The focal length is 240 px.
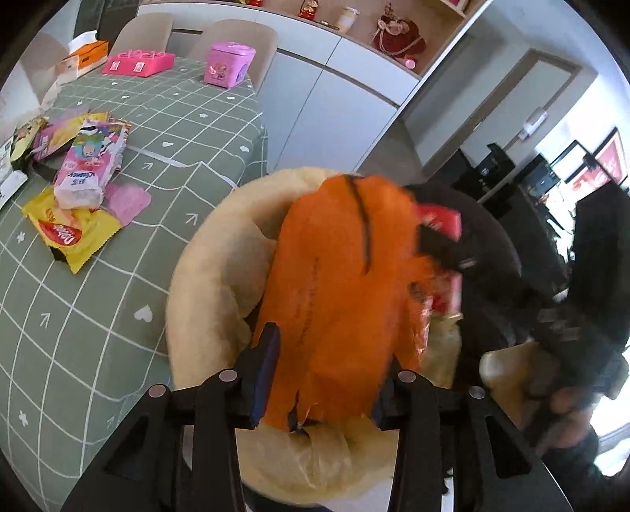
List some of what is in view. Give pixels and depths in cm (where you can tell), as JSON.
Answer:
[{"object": "yellow snack wrapper", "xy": [71, 232]}, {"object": "pink tub", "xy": [228, 63]}, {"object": "orange plastic bag", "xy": [335, 276], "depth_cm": 10.9}, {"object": "green checked table", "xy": [118, 315], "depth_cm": 13.6}, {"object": "cream-lined bin", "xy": [189, 284], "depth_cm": 10.5}]

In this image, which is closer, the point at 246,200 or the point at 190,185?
the point at 246,200

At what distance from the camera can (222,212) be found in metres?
0.132

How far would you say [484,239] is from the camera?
0.261 metres

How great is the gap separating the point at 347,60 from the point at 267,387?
3.994 feet

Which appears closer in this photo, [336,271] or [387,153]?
[336,271]

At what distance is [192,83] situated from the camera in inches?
13.08

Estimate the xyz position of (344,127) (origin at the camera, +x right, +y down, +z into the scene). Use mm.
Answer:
(145, -705, 1079)

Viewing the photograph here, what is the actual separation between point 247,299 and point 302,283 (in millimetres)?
39

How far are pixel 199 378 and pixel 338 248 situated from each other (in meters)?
0.089

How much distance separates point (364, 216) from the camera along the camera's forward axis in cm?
11.6

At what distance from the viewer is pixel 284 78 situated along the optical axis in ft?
2.951

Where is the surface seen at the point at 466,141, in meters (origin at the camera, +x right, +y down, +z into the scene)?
(1.688, -1.403, 2.080)

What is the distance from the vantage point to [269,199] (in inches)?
6.03

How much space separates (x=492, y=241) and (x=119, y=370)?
1.355ft

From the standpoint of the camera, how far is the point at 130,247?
0.164m

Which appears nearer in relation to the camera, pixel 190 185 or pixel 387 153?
pixel 190 185

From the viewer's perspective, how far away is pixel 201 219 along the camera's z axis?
209 millimetres
